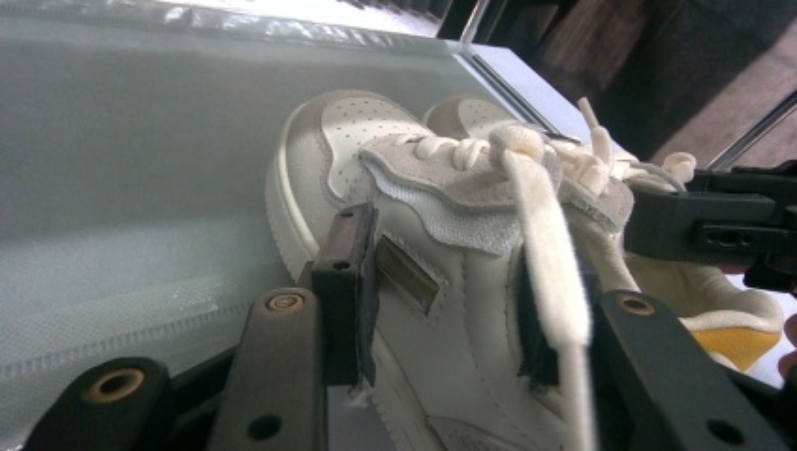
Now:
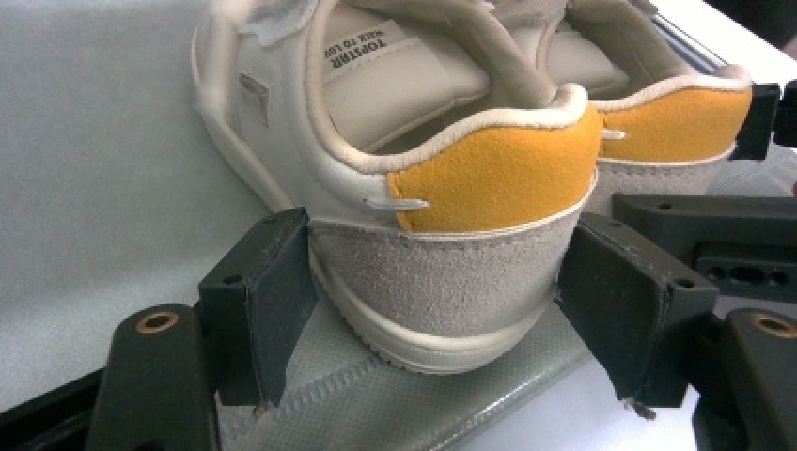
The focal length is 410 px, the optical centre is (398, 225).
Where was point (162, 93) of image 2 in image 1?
[172, 114]
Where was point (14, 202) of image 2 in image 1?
[70, 169]
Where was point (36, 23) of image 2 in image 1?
[81, 56]
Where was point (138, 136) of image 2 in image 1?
[154, 139]
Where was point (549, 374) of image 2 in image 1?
hidden
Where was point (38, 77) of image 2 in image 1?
[83, 93]
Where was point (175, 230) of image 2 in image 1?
[180, 200]
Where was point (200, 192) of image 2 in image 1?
[197, 180]
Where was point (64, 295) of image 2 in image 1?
[106, 229]
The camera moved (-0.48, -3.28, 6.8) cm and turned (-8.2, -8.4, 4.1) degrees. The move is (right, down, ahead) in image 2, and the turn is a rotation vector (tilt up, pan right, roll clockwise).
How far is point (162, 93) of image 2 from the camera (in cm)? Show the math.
Match in image 1: (172, 114)
Lens distortion: small
Corrected for the turn = (172, 114) rotated by (8.2, 8.4, -4.1) degrees = (228, 73)
Disparity in x = 228 - 162 = 66 px
Pixels from centre = 228 - 398 = -170 px
Depth = (focal length × move right - pixels from centre × move ahead) / disparity = (410 × (-0.48) - (-170) × 6.8) / 66 = (-196.8 - (-1156)) / 66 = 959.2 / 66 = 14.5 cm
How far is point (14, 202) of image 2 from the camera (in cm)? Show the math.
Match in image 1: (70, 169)
Lens distortion: small
Corrected for the turn = (70, 169) rotated by (8.2, 8.4, -4.1) degrees = (148, 136)
Disparity in x = 148 - 14 = 134 px
Pixels from centre = 148 - 398 = -250 px
Depth = (focal length × move right - pixels from centre × move ahead) / disparity = (410 × (-0.48) - (-250) × 6.8) / 134 = (-196.8 - (-1700)) / 134 = 1503.2 / 134 = 11.2 cm
